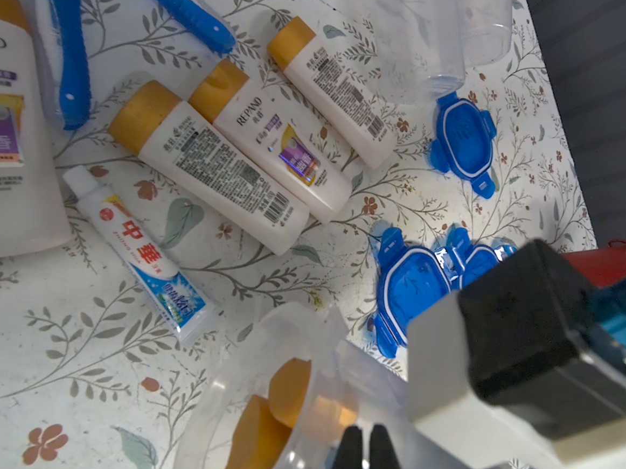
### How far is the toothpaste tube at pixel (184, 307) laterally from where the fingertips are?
Left by 10.0 cm

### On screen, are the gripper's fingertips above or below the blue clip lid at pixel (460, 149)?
Below

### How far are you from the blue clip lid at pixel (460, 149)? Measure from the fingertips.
34.5 cm

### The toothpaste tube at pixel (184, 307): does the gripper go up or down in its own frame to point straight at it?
Down

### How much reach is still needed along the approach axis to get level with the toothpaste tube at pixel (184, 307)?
10.5 cm

